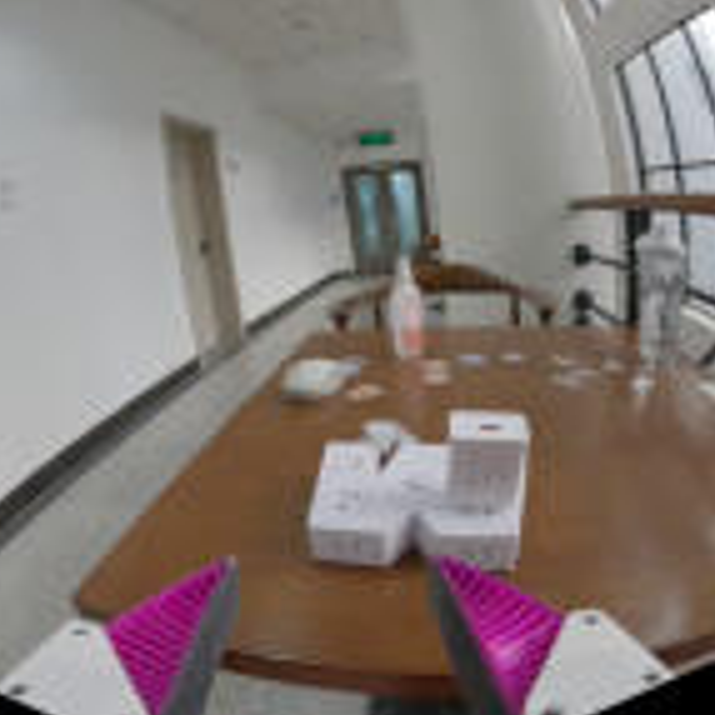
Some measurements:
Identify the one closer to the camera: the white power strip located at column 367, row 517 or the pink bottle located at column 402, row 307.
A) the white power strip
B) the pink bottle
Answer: A
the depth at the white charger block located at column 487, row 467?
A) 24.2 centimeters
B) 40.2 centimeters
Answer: A
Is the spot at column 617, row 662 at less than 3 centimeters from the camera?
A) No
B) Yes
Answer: A
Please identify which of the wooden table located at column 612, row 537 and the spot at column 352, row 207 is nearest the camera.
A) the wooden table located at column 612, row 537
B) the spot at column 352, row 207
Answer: A
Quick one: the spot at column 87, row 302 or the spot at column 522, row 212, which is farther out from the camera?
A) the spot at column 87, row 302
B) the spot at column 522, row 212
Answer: A
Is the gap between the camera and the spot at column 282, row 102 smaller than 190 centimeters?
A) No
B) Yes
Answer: A
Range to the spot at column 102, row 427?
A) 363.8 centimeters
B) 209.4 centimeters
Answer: B
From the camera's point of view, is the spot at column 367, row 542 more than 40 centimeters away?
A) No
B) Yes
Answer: A
